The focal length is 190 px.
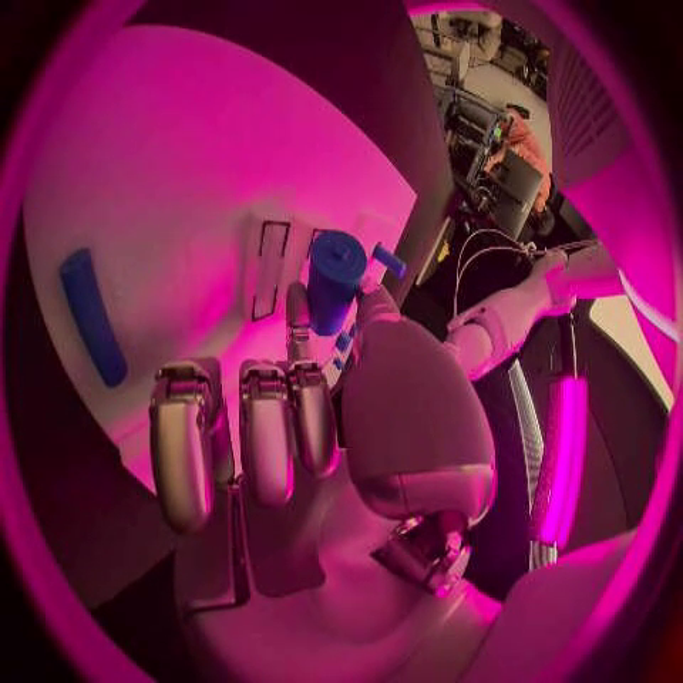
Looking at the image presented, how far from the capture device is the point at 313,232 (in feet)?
0.378

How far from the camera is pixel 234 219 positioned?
8.4 cm

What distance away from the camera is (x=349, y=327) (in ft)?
0.984

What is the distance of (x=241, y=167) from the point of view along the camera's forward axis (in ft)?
0.233

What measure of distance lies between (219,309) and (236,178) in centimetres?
6.3

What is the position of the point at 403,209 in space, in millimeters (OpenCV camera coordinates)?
(98, -154, 245)

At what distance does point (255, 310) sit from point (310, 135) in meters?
0.095

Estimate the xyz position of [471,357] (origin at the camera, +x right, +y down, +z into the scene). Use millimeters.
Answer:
(248, 25, 300)

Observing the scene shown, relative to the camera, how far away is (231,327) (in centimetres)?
12.1

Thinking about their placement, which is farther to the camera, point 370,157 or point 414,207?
point 414,207

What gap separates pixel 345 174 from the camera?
126 mm

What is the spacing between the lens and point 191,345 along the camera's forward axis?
0.323ft

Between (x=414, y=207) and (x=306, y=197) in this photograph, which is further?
(x=414, y=207)

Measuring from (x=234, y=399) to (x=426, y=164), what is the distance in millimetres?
356

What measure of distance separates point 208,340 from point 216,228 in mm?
59

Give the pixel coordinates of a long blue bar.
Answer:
(91, 318)

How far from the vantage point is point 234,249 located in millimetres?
93

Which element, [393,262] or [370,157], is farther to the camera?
[393,262]
